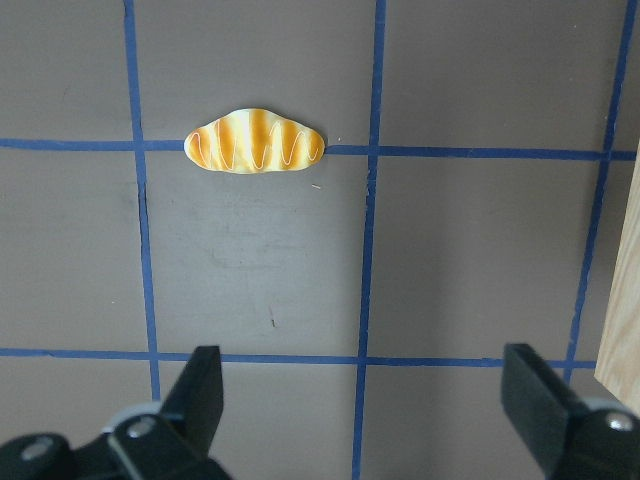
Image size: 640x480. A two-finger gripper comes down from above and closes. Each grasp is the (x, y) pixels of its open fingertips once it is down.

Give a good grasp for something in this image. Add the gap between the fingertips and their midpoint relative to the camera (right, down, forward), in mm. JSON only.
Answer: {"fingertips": [[255, 97], [258, 182]], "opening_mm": 82, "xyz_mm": [-71, -97, 466]}

